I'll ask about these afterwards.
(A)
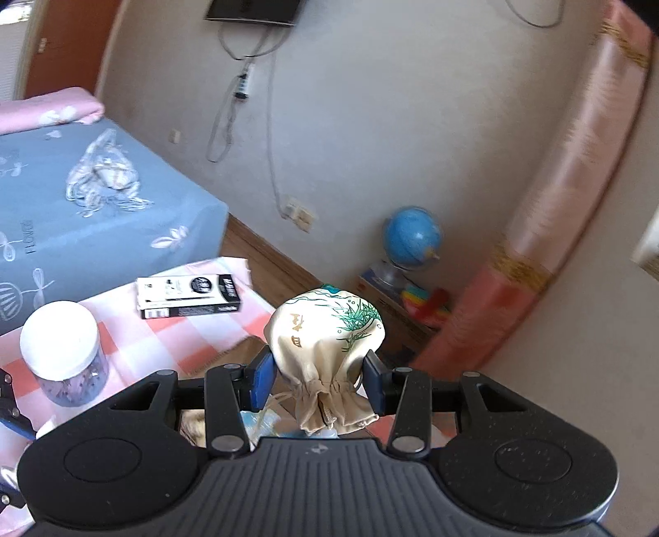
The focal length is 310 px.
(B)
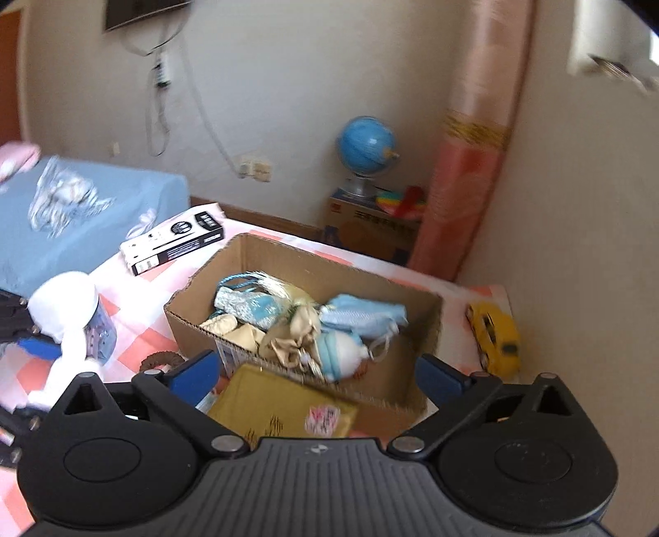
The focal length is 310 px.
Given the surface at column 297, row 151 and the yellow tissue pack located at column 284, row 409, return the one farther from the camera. surface at column 297, row 151
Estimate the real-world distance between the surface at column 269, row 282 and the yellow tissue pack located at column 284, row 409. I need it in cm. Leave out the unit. 16.9
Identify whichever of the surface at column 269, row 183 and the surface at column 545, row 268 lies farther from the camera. surface at column 269, row 183
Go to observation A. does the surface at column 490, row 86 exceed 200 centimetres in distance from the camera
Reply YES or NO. NO
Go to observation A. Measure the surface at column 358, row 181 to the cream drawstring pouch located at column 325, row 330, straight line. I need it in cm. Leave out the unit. 112.9
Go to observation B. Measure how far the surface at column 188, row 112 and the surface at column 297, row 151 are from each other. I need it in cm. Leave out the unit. 61.7
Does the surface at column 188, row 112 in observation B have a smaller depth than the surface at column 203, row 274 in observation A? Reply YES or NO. NO
